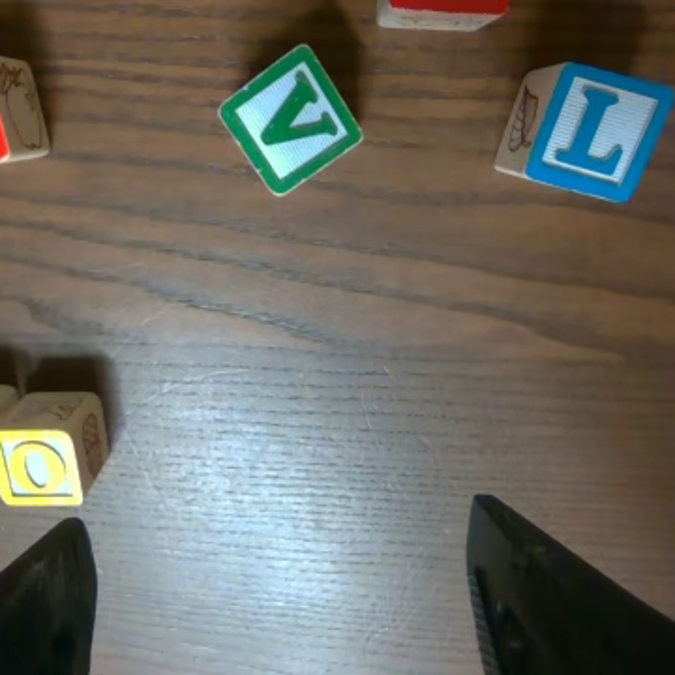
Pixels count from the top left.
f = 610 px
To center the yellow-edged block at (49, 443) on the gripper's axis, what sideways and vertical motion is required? 7.2 centimeters to the left / 4.6 centimeters down.
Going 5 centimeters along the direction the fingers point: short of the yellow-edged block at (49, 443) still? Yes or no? Yes.
